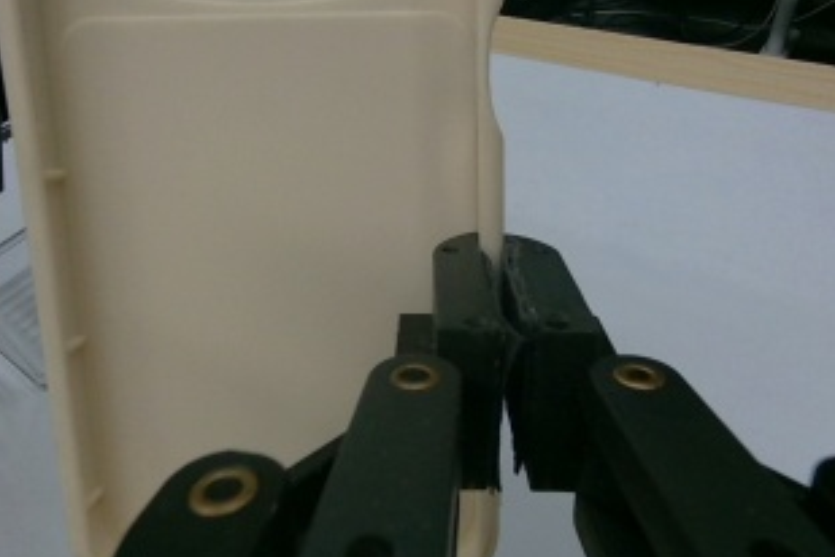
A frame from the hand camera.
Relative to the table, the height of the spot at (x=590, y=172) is 0.0 cm.
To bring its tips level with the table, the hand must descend 12.3 cm.
